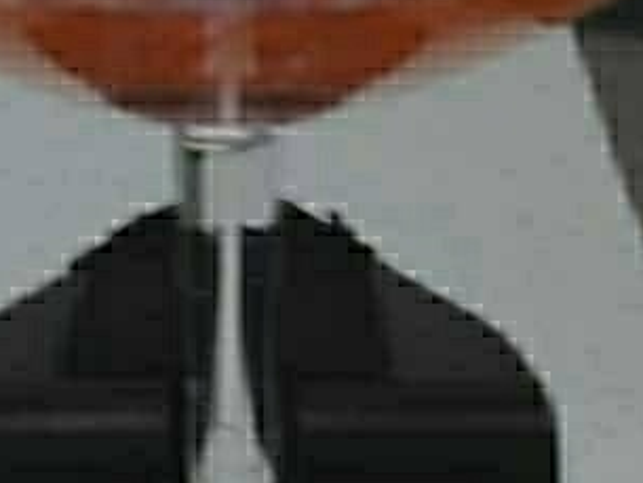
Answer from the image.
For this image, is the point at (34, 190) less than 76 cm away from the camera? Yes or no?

yes

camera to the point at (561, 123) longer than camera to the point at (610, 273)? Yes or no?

yes

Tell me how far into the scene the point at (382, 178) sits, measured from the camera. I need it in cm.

about 50.4 cm

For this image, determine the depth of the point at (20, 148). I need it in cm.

about 50.8 cm

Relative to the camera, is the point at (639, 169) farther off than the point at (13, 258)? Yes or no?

yes

